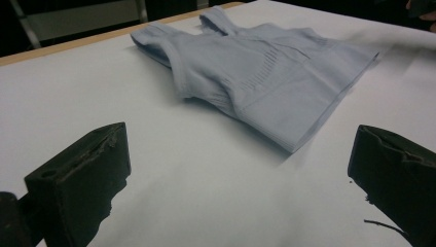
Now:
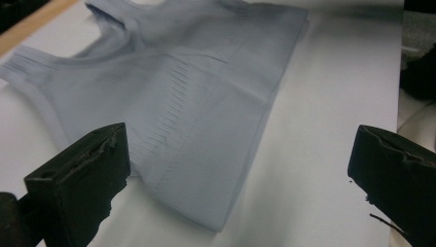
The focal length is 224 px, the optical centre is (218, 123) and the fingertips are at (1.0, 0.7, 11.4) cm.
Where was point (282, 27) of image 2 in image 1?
[355, 55]
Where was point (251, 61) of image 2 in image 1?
[329, 64]
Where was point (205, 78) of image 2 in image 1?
[290, 62]
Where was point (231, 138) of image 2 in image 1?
[306, 105]
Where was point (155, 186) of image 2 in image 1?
[243, 108]
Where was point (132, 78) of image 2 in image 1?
[234, 49]
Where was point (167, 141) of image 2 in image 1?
[255, 88]
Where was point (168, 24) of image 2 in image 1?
[260, 35]
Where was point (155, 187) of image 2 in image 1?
[243, 108]
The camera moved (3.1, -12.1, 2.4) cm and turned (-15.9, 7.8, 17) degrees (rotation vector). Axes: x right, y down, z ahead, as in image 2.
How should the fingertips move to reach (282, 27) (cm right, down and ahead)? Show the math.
In image 1: (355, 55)
Lens distortion: small
Corrected for the turn = (355, 55) rotated by (15.9, -7.8, -17) degrees = (297, -51)
Shift in y = -51 - 27 = -78 px
Pixels from centre = -51 - 123 = -174 px
Depth = (focal length * move down - pixels from centre * move ahead) / shift = (224 * (-12.1) - (-174) * 2.4) / (-78) = (-2710.4 - (-417.6)) / (-78) = -2292.8 / (-78) = 29.4 cm
Right of the camera ≈ 8.5 cm
Down from the camera ≈ -12.8 cm
From the fingertips = (right, down, depth) - fingertips = (8.5, -12.8, 29.4) - (1.0, 0.7, 11.4) = (7.5, -13.5, 18.0) cm
If I closed now, would that point be between the fingertips? no
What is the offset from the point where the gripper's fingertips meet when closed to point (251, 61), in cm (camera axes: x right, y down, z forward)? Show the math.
In image 1: (329, 64)
Lens distortion: small
Corrected for the turn = (329, 64) rotated by (15.9, -7.8, -17) degrees = (273, -33)
Shift in y = -33 - 61 = -94 px
Pixels from centre = -33 - 123 = -156 px
Depth = (focal length * move down - pixels from centre * move ahead) / shift = (224 * (-12.1) - (-156) * 2.4) / (-94) = (-2710.4 - (-374.4)) / (-94) = -2336 / (-94) = 24.9 cm
Right of the camera = (x - centre x) * depth / focal length = (251 - 218) * 24.9 / 224 = 3.7 cm
Down from the camera = (y - centre y) * depth / focal length = (61 - 123) * 24.9 / 224 = -6.9 cm
From the fingertips = (right, down, depth) - fingertips = (3.7, -6.9, 24.9) - (1.0, 0.7, 11.4) = (2.7, -7.6, 13.5) cm
If I closed now, would that point be between the fingertips? no
